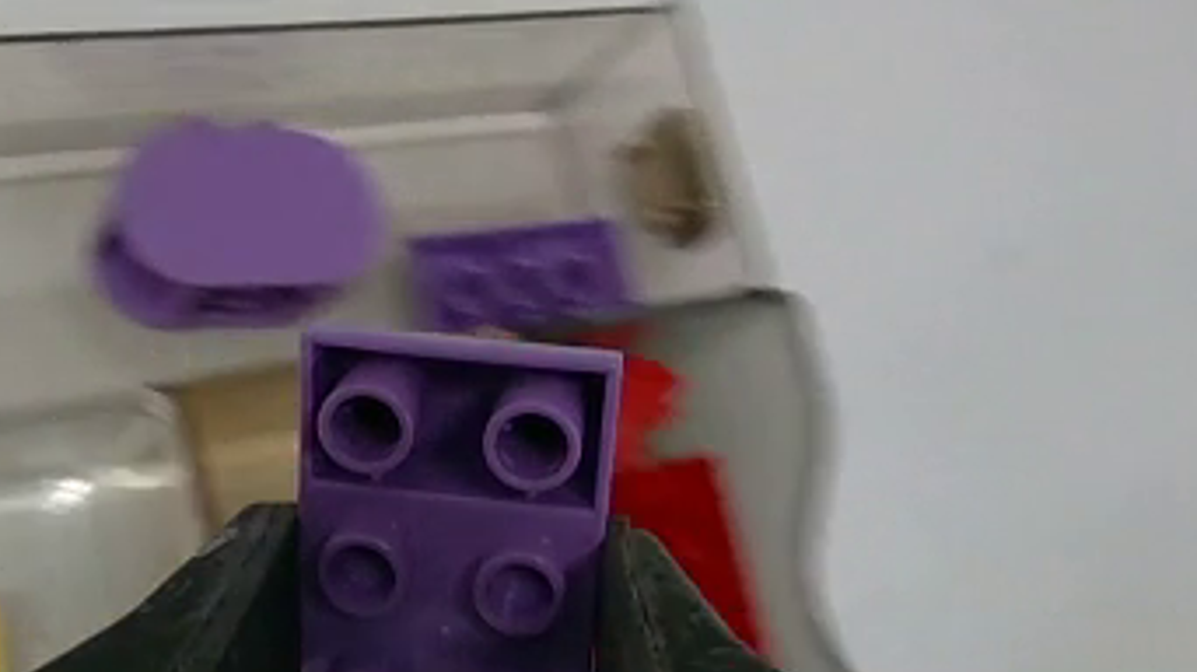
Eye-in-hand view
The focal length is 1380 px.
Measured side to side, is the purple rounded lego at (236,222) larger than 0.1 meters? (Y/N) N
